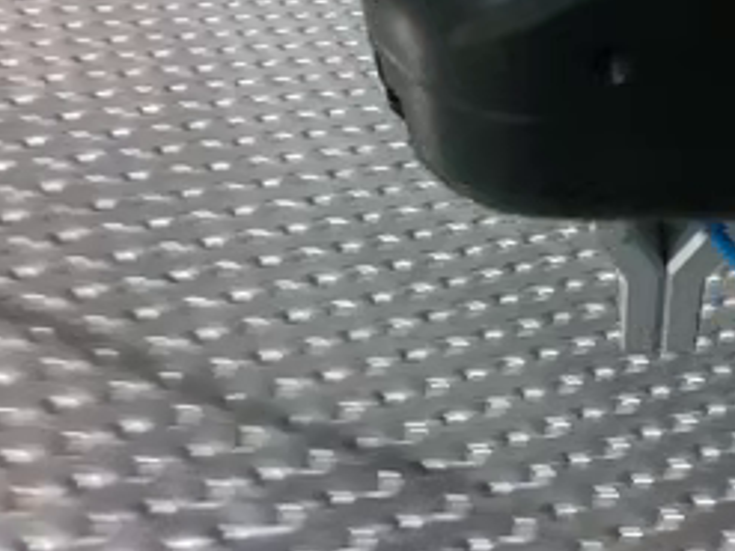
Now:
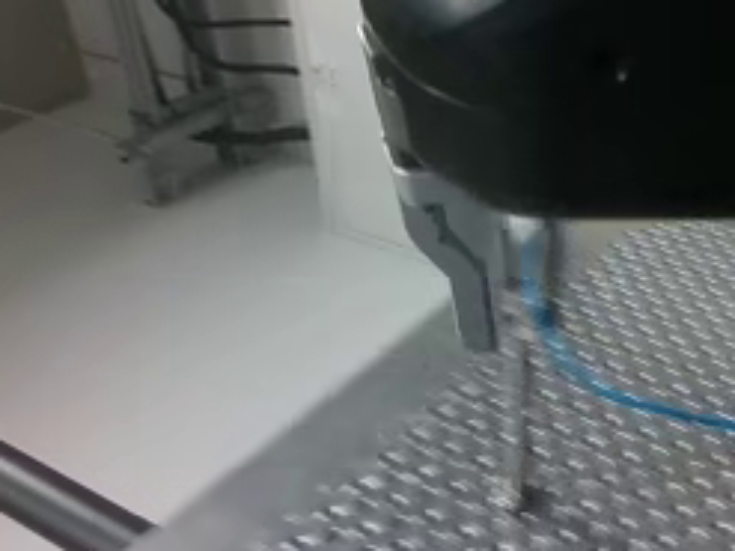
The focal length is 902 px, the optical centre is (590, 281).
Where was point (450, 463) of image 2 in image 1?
out of view
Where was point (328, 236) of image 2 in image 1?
out of view
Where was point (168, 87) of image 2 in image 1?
out of view
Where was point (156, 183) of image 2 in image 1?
out of view
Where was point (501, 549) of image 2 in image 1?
out of view
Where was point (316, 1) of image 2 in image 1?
out of view
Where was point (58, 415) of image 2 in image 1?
out of view
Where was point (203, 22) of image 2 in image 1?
out of view
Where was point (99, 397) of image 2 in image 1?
out of view
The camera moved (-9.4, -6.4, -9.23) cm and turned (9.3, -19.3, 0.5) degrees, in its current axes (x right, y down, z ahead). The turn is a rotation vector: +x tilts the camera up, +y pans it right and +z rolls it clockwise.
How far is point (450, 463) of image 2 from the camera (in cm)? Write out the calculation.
In image 1: out of view, so can't triangulate
Depth ≈ 44.8 cm
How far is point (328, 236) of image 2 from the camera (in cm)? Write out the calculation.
In image 1: out of view, so can't triangulate
Depth ≈ 194.6 cm
